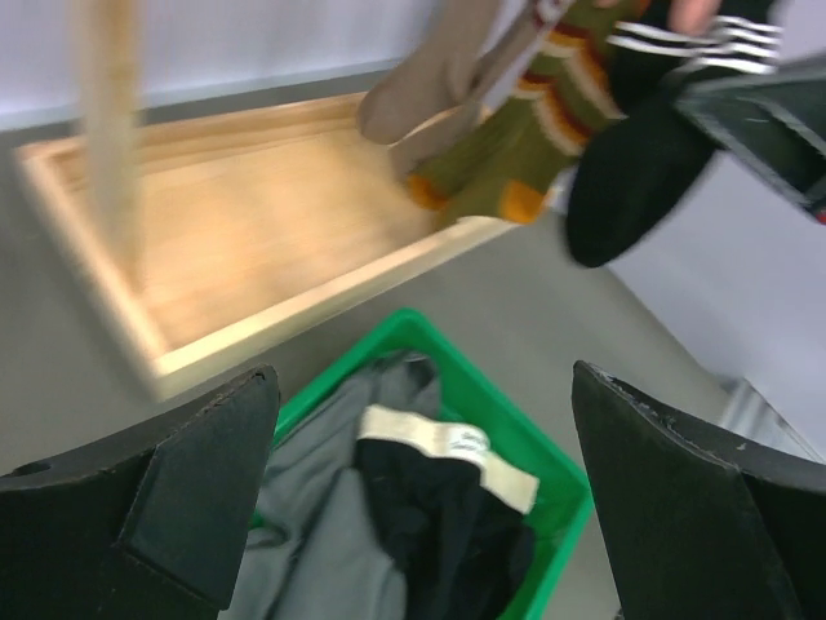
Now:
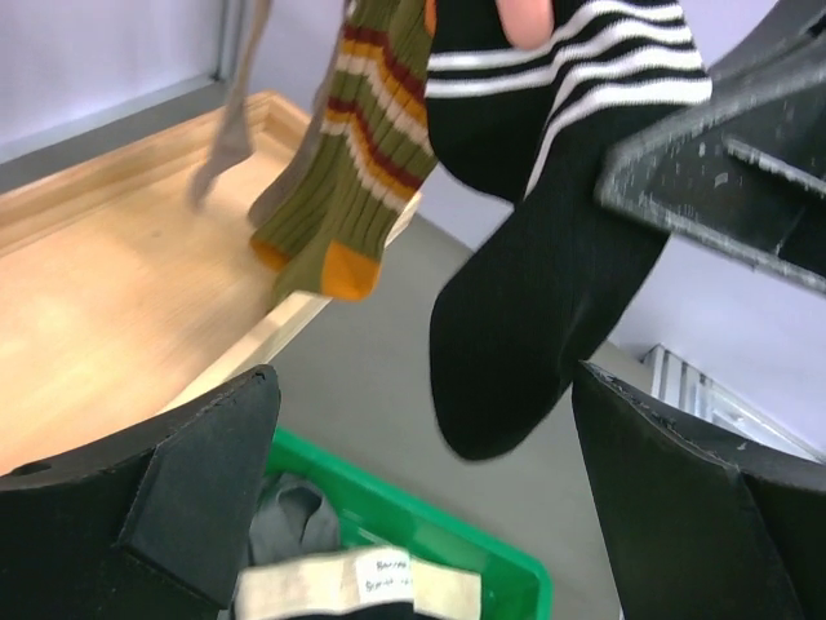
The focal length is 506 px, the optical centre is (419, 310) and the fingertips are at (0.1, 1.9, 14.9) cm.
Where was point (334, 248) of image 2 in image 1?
[511, 184]
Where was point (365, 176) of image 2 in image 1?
[550, 131]
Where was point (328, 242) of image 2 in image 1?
[505, 179]
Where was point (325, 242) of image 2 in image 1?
[502, 179]
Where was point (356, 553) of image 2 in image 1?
[450, 424]
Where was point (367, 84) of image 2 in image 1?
[565, 64]
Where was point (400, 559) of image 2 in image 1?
[483, 438]
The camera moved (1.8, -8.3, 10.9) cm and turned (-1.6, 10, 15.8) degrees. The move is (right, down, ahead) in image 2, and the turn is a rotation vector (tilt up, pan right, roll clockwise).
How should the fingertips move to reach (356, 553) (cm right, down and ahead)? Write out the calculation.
Match in image 1: (450, 424)
Lens distortion: small
With the camera's turn undone = (450, 424) rotated by (1.6, -10, -15.8) degrees = (390, 409)
Disparity in y = 409 − 553 = -144 px
Pixels from centre = 409 − 310 = 99 px
Depth = (focal length × move down − pixels from centre × move ahead) ÷ disparity = (506 × (-8.3) − 99 × 10.9) ÷ (-144) = (-4199.8 − 1079.1) ÷ (-144) = -5278.9 ÷ (-144) = 36.7 cm
Right of the camera = (x − centre x) × depth ÷ focal length = (356 − 419) × 36.7 ÷ 506 = -4.6 cm
Down from the camera = (y − centre y) × depth ÷ focal length = (553 − 310) × 36.7 ÷ 506 = 17.6 cm
From the fingertips = (right, down, depth) − fingertips = (-4.6, 17.6, 36.7) − (0.1, 1.9, 14.9) = (-4.7, 15.7, 21.8) cm
Is that point where the fingertips would close? no
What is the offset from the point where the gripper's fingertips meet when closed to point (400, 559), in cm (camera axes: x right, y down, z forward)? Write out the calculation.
Match in image 1: (483, 438)
Lens distortion: small
With the camera's turn undone = (483, 438) rotated by (1.6, -10, -15.8) degrees = (425, 412)
Disparity in y = 412 − 559 = -147 px
Pixels from centre = 412 − 310 = 102 px
Depth = (focal length × move down − pixels from centre × move ahead) ÷ disparity = (506 × (-8.3) − 102 × 10.9) ÷ (-147) = (-4199.8 − 1111.8) ÷ (-147) = -5311.6 ÷ (-147) = 36.1 cm
Right of the camera = (x − centre x) × depth ÷ focal length = (400 − 419) × 36.1 ÷ 506 = -1.4 cm
Down from the camera = (y − centre y) × depth ÷ focal length = (559 − 310) × 36.1 ÷ 506 = 17.8 cm
From the fingertips = (right, down, depth) − fingertips = (-1.4, 17.8, 36.1) − (0.1, 1.9, 14.9) = (-1.5, 15.9, 21.2) cm
Is that point where the fingertips would close? no
